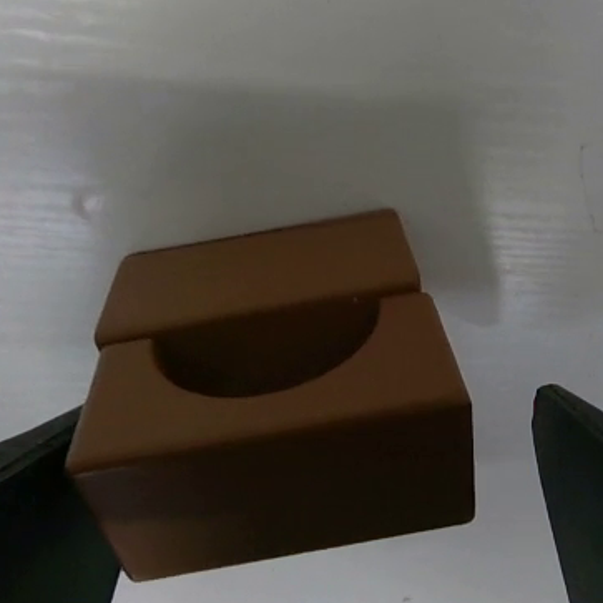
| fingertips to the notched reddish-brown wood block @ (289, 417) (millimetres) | 53 |
